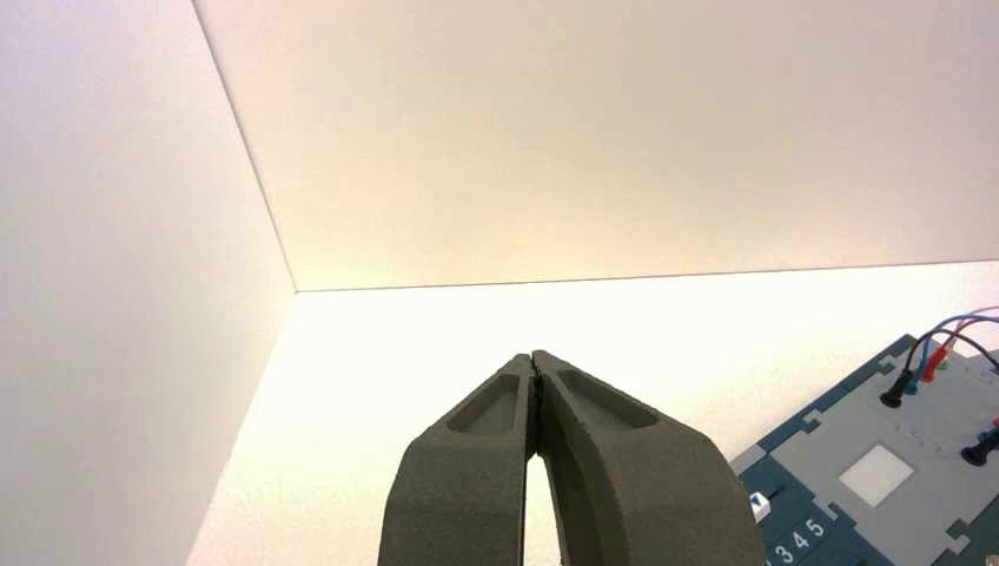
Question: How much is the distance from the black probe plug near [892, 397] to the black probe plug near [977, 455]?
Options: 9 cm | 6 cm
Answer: 6 cm

